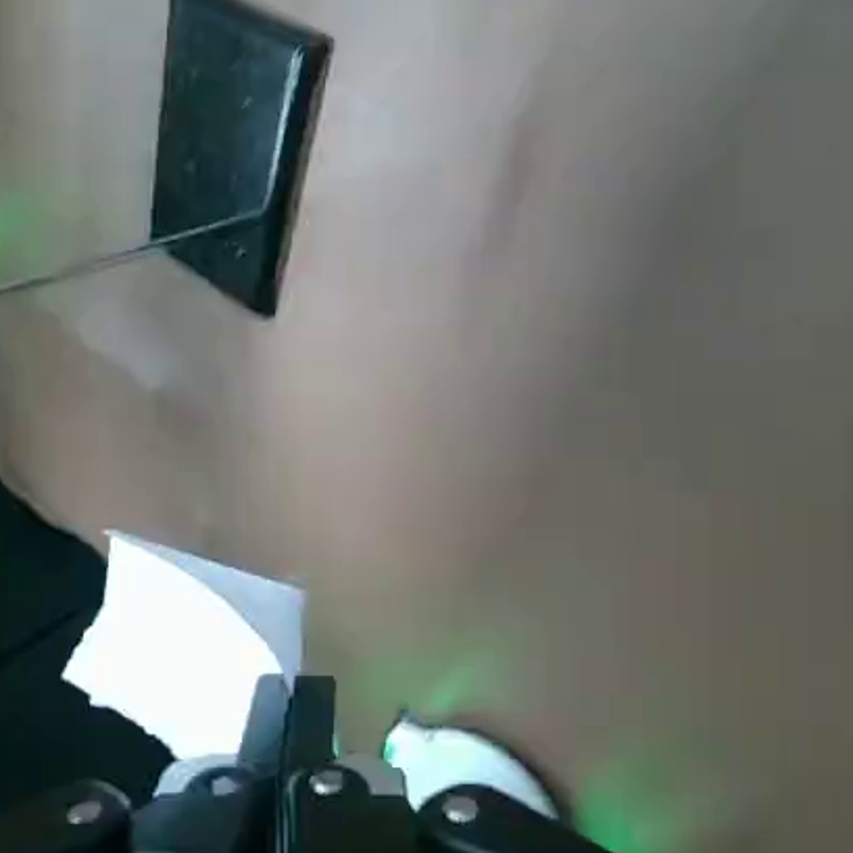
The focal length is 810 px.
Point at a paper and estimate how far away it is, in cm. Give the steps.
Pixel: (186, 632)
Opposite edges: (159, 736), (217, 564)
Span in pixels = sqrt((217 - 159)**2 + (736 - 564)**2) = 182 px
True span ~ 3.9 cm
Distance from the camera = focal length * true span / span in pixels = 810 * 3.9 / 182 = 17.4 cm
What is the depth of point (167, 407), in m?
0.764
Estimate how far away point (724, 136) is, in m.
0.382
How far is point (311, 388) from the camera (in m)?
0.629
